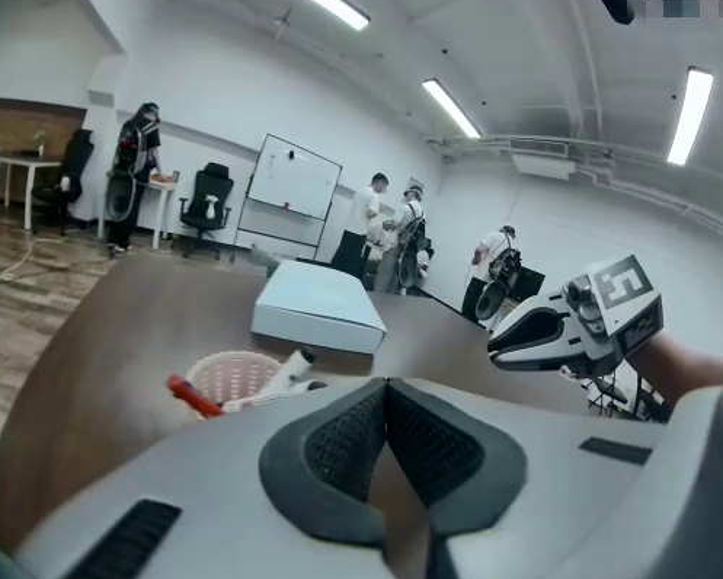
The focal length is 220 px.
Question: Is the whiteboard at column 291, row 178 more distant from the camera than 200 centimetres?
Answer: yes

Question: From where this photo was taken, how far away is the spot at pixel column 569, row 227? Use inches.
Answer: about 100.5 inches

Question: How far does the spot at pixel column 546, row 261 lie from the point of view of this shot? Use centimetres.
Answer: about 286.1 centimetres

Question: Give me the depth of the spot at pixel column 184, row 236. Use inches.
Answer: about 102.4 inches

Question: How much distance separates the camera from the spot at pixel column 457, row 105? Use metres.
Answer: about 2.068 metres

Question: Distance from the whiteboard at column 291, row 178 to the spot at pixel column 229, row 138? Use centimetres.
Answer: about 101.5 centimetres

